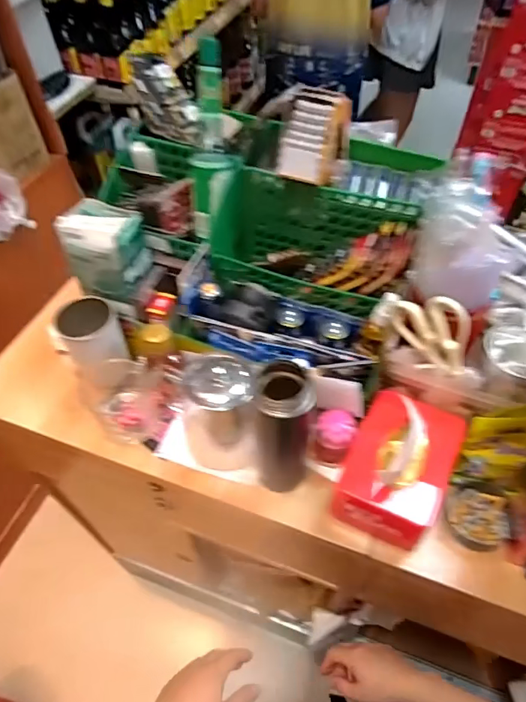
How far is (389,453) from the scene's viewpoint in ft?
1.723

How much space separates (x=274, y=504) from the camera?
0.554 m

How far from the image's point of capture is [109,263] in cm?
59.6

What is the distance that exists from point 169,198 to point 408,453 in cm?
44.2

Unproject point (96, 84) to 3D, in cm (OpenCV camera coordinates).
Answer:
(-43.2, -67.8, 140.0)

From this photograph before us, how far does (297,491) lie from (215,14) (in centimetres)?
169.0

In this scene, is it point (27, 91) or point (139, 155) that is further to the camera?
point (27, 91)

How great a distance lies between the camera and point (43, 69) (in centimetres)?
132.0

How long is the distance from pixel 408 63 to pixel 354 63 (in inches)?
16.02

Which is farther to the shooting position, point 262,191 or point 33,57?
point 33,57

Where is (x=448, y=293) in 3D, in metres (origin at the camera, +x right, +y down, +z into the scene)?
(0.192, -0.051, 0.482)

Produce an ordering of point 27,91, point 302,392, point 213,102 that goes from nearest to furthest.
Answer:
point 302,392
point 213,102
point 27,91

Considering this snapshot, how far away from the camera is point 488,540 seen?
1.696ft

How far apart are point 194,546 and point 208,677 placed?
72.1cm

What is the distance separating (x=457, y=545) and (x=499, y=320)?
0.882 ft

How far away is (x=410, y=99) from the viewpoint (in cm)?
207.4

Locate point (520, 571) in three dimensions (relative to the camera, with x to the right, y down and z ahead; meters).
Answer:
(0.302, 0.261, 0.491)

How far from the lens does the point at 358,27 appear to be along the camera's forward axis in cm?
156.3

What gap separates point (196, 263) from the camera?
23.61 inches

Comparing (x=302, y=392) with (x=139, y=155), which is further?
(x=139, y=155)

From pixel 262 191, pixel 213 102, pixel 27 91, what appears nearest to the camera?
pixel 213 102

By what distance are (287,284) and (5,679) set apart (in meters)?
1.347

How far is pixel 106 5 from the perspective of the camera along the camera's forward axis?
130.4 centimetres
